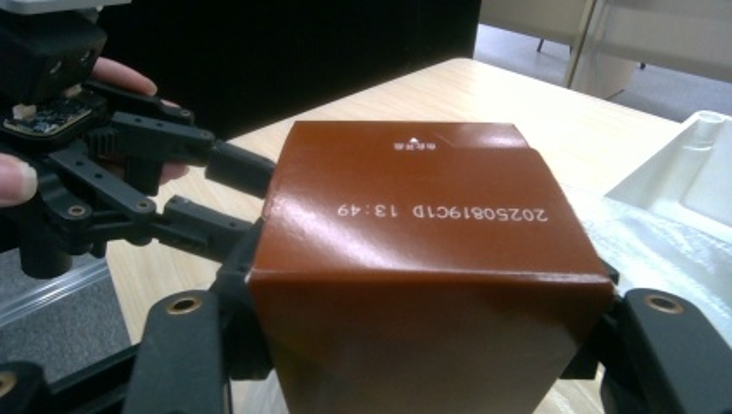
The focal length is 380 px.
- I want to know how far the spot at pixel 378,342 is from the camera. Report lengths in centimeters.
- 7.2 cm.
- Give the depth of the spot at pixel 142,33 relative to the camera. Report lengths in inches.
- 35.3 in.
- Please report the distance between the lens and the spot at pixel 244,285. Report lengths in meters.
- 0.074 m.
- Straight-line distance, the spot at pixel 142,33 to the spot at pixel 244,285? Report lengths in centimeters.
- 106.2 cm.
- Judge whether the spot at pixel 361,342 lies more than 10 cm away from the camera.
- No.
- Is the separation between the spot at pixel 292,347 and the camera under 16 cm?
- Yes.
